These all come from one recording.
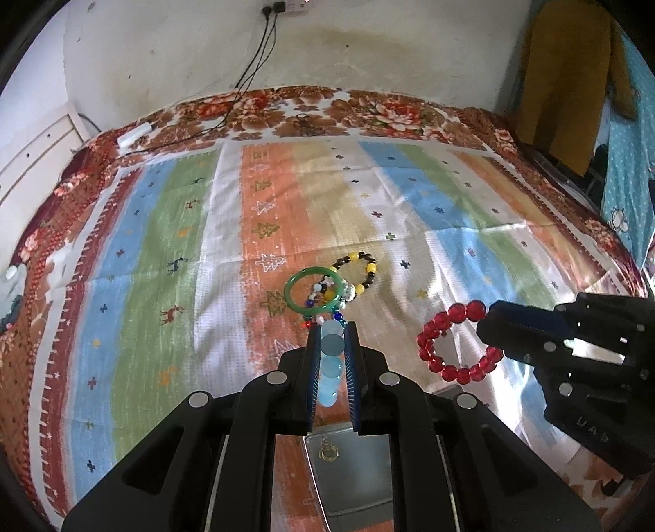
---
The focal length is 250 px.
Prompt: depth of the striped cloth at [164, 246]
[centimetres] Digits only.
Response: 33.9

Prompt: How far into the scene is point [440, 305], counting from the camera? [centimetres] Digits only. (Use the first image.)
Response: 31.4

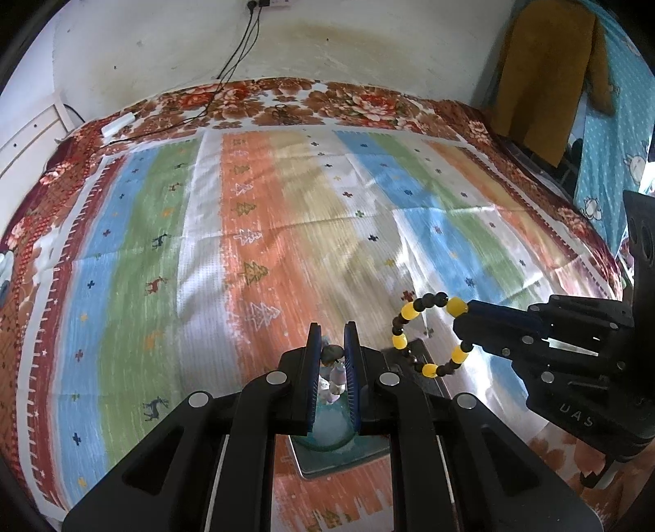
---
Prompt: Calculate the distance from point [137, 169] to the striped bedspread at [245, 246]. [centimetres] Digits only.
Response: 41.2

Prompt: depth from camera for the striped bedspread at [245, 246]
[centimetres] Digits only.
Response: 34.8

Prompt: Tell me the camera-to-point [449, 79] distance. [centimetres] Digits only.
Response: 88.4

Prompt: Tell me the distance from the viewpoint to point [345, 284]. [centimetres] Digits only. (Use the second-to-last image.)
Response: 32.1

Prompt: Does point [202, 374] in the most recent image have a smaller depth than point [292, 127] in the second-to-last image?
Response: yes

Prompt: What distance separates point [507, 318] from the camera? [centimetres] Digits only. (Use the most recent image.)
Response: 11.5

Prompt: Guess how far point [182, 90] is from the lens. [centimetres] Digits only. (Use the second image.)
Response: 65.7

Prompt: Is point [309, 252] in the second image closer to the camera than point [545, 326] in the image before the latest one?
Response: no

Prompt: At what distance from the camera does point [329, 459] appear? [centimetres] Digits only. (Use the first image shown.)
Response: 19.0

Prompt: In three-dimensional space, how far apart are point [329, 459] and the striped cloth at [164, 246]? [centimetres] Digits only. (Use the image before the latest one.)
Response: 37.6

